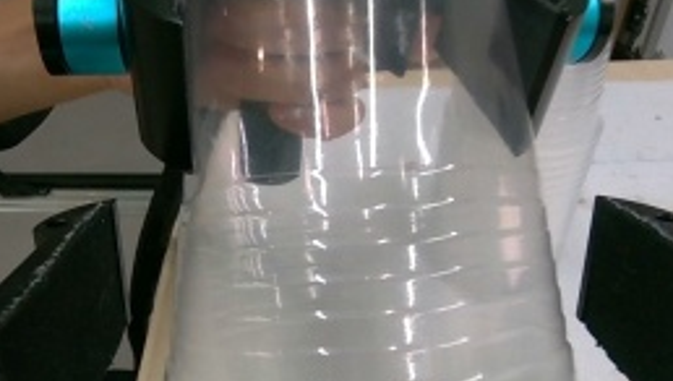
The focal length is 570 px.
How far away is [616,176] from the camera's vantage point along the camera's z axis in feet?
1.304

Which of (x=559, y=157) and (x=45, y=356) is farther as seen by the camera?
(x=559, y=157)

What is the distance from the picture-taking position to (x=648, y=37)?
77.88 inches

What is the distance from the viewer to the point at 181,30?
7.9 cm

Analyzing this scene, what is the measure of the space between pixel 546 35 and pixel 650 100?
465 mm

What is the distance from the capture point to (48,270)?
0.070m

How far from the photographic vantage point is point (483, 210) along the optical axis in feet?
0.255

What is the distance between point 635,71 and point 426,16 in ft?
1.875

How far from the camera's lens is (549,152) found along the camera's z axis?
0.819 ft

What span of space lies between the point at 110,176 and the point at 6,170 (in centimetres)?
32.6

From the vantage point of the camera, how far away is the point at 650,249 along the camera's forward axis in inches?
3.22

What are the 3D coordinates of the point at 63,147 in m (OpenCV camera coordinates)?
(-0.841, -0.133, 1.689)

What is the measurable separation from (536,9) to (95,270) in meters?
0.079

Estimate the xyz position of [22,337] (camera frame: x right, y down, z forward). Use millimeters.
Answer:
(-36, 17, 61)

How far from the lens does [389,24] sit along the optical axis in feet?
0.253

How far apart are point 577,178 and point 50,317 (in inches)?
9.63

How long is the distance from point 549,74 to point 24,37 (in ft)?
0.920

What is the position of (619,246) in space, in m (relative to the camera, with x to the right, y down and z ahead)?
(0.042, 0.008, 0.088)

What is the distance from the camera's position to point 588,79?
0.236m
